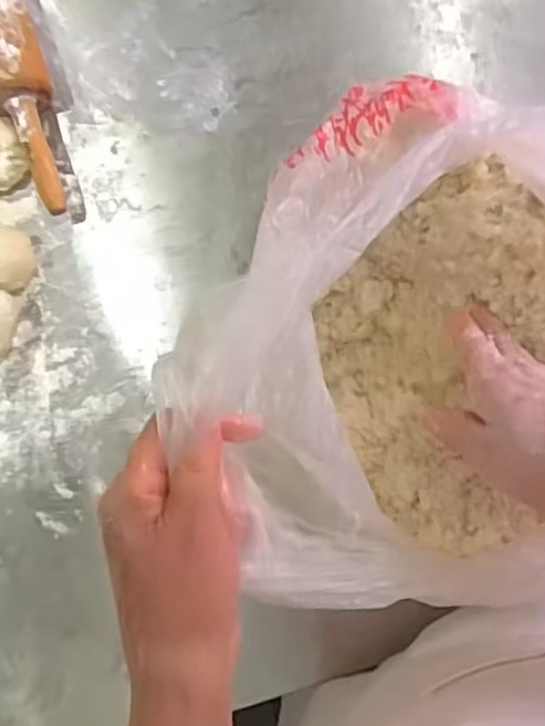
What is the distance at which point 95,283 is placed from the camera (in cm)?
57.5

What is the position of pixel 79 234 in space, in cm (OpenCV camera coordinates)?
(-15.3, -10.2, 57.4)

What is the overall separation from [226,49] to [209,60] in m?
0.016

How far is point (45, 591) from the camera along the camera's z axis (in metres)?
0.592

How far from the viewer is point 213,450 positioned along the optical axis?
0.336 meters

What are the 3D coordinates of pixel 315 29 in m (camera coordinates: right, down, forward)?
(0.034, -0.264, 0.562)

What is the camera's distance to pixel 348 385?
500 mm

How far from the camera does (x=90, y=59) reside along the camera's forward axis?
574 mm

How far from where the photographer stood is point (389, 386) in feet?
1.609

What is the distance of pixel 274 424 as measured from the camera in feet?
1.176

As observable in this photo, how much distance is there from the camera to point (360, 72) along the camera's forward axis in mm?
563

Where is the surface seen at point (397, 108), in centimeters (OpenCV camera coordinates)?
(7.2, -14.7, 41.2)

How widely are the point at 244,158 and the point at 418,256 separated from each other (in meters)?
0.175

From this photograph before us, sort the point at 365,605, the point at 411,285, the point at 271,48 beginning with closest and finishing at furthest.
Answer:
the point at 365,605
the point at 411,285
the point at 271,48

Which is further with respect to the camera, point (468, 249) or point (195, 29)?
point (195, 29)

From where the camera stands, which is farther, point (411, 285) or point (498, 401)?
point (411, 285)

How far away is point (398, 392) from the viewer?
1.588ft

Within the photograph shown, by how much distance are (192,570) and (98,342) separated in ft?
0.965

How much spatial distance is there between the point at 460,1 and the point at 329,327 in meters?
0.276

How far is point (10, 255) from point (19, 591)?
0.265m

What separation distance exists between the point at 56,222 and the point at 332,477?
32.0 cm

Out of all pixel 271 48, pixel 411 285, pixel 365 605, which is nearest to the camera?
pixel 365 605

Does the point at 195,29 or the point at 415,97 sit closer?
the point at 415,97
